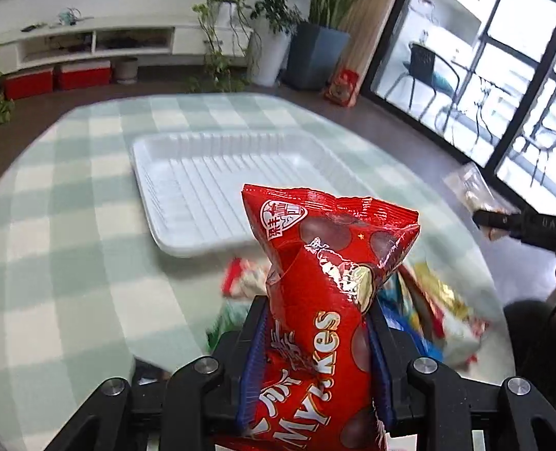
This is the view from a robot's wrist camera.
Is the green-and-white checked cloth at 57,224 nearer than 11 cm to the camera or not? Return JSON. Answer: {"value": false}
Locate a red snack bag with one point. Return JSON. Answer: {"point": [324, 306]}
